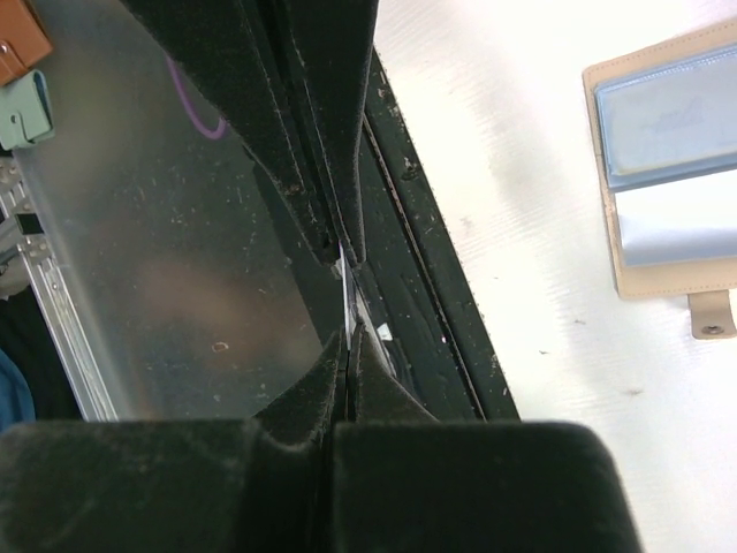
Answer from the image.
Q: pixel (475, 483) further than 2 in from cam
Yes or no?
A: No
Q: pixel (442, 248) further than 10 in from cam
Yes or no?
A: Yes
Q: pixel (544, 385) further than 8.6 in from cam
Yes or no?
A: Yes
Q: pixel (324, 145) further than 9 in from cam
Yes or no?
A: No
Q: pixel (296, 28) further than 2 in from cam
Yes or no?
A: Yes
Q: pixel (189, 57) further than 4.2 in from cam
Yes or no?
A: No
